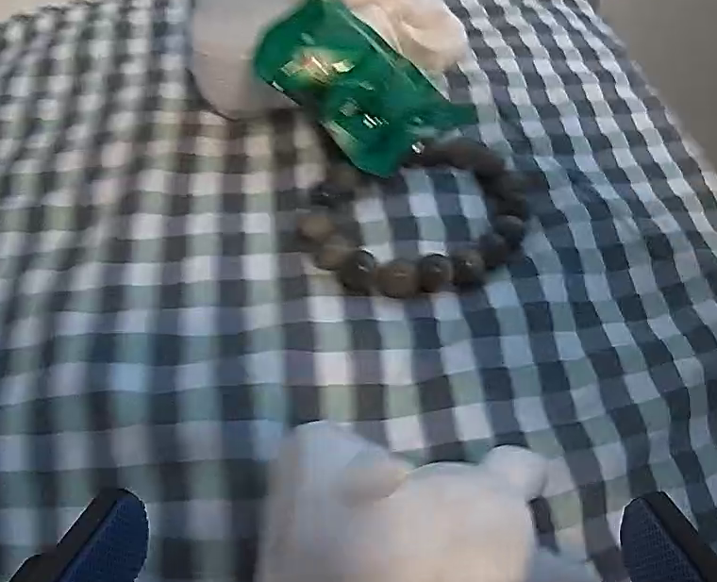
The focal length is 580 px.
Estimate the distance between the camera and pixel (x=325, y=216).
approx. 191 mm
Estimate the distance between the camera and pixel (x=699, y=409).
approx. 159 mm
Estimate the distance between the camera and pixel (x=255, y=7).
approx. 187 mm
Estimate the distance between the camera and pixel (x=600, y=295).
approx. 183 mm
Estimate the distance between the camera and pixel (x=3, y=186).
approx. 197 mm
Estimate the distance between the camera and pixel (x=71, y=188).
approx. 197 mm
What's the depth of pixel (x=153, y=265) in this frame?
approx. 178 mm
If you measured straight from pixel (x=153, y=265) to pixel (x=3, y=186) with a ruler, what would you get?
approx. 84 mm
